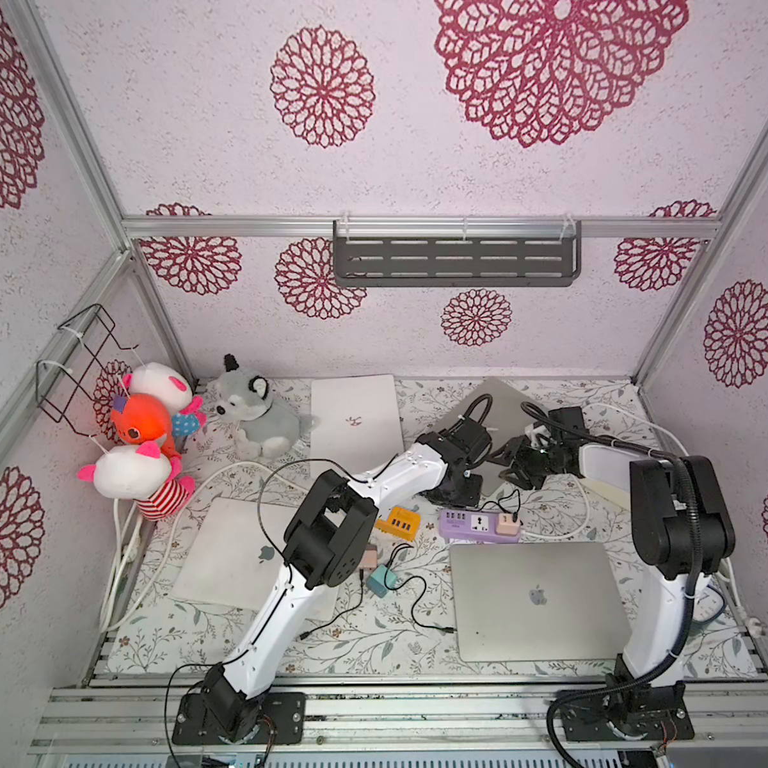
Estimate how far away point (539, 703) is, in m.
0.795
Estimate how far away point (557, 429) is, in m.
0.882
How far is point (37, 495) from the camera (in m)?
0.756
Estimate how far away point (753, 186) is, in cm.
87.1
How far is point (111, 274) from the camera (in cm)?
90.6
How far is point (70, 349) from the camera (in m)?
0.775
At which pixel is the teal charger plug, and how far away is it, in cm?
(383, 580), 86.6 cm
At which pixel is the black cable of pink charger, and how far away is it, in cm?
(361, 575), 90.1 cm
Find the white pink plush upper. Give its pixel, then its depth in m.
(161, 382), 0.956 m
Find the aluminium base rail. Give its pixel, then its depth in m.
(72, 717), 0.770 m
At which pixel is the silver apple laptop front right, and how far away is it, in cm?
(514, 601), 86.5 cm
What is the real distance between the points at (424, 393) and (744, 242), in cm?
72.2
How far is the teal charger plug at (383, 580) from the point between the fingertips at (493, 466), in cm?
34.7
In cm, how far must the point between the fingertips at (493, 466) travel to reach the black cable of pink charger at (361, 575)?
36.3
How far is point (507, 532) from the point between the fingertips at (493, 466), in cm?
16.1
